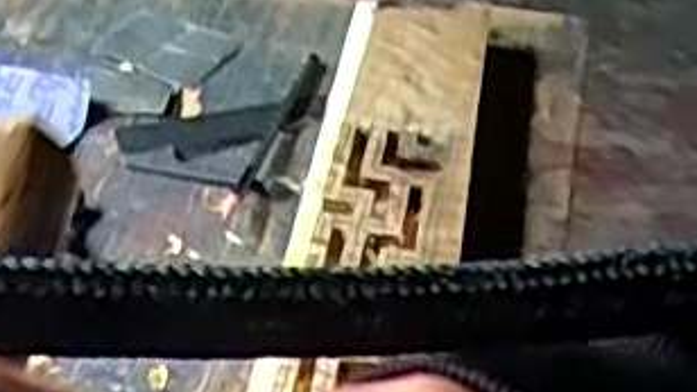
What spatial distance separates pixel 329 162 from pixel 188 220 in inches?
3.15

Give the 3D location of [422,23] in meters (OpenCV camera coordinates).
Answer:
(0.043, -0.100, 0.754)

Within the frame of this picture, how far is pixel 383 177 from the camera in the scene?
2.131 ft

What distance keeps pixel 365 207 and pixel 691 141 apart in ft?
3.25

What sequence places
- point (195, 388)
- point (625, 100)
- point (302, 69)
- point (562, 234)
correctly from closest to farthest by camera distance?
point (195, 388) < point (562, 234) < point (302, 69) < point (625, 100)

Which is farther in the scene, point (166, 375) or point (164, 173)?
point (164, 173)

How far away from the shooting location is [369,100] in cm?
69.9

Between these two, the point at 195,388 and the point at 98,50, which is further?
the point at 98,50

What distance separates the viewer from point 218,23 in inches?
32.10

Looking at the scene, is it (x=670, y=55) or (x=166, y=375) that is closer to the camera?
(x=166, y=375)

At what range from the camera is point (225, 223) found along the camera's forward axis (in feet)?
2.20

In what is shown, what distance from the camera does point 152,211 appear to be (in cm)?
68.4

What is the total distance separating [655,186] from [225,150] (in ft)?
2.79

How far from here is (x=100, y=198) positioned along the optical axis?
0.70m

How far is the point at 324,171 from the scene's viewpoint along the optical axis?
0.65 m

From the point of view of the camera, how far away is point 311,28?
2.660ft

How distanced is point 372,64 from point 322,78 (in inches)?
2.11

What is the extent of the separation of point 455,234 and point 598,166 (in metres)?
0.89

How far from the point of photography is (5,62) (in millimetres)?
778

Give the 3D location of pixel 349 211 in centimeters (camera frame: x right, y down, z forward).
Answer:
(0.1, 0.8, 63.0)

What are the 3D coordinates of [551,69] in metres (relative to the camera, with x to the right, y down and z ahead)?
(0.120, -0.075, 0.776)

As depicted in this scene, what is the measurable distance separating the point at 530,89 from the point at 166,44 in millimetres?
223

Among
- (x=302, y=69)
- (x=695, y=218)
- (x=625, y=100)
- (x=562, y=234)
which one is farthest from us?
(x=625, y=100)
